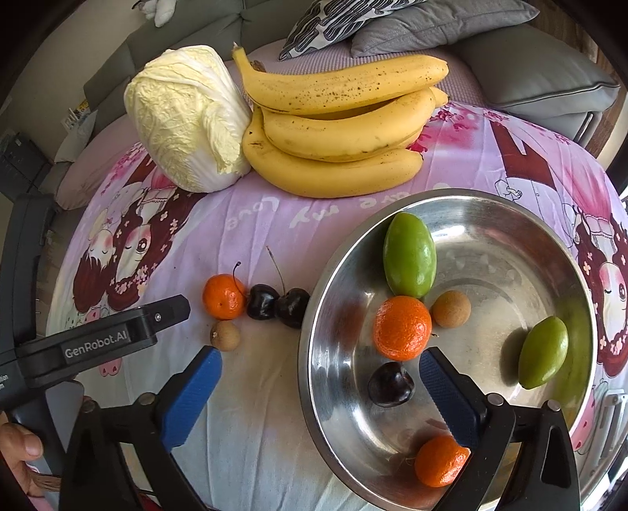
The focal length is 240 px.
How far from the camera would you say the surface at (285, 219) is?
21.5 centimetres
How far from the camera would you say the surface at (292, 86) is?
14.5 centimetres
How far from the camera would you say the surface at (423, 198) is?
15.7 centimetres
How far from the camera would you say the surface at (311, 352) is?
14.1 centimetres
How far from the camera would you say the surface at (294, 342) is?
17.5 centimetres
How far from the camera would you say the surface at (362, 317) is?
16.9 centimetres
